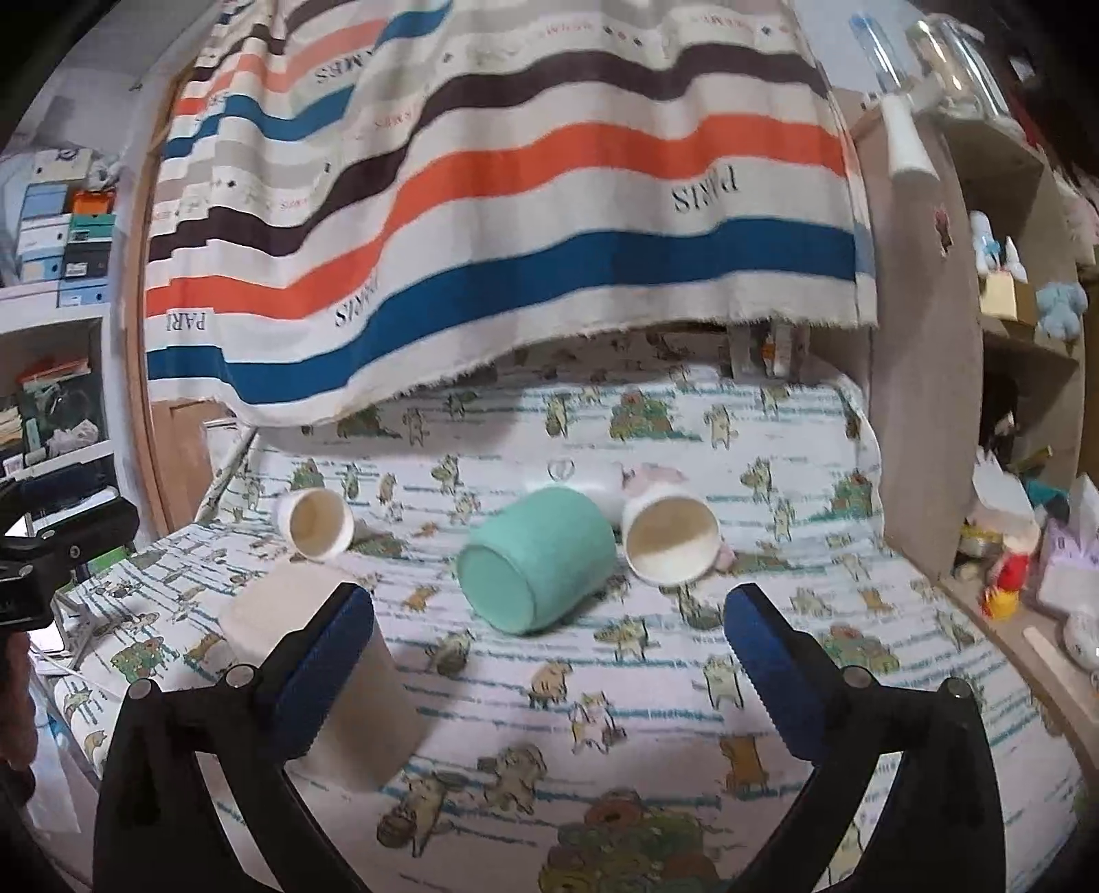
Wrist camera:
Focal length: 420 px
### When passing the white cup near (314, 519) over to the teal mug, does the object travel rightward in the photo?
yes

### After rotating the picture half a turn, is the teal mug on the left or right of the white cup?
left

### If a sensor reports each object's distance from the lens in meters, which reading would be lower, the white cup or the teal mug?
the teal mug

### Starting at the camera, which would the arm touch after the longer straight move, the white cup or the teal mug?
the white cup

